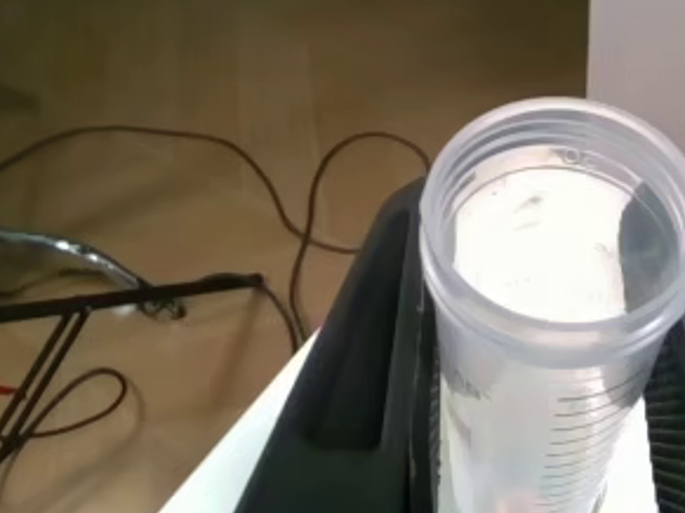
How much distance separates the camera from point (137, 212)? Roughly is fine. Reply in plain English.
Seen from the camera, point (137, 212) lies at a depth of 147 cm.

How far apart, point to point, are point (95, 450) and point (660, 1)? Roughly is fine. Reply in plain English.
Point (95, 450) and point (660, 1) sit about 100 cm from each other.

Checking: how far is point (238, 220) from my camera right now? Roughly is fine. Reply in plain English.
The camera is separated from point (238, 220) by 140 cm.

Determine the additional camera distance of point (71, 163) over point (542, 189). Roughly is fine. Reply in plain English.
Point (71, 163) is more remote from the camera than point (542, 189) by 150 cm.

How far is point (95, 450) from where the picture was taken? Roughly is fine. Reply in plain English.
Judging by eye, point (95, 450) is 117 cm from the camera.

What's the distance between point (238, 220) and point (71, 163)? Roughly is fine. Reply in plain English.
Measured point to point, point (238, 220) and point (71, 163) are 42 cm apart.

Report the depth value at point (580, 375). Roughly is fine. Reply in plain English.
The depth of point (580, 375) is 9 cm.

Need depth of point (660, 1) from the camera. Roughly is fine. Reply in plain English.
The depth of point (660, 1) is 88 cm.

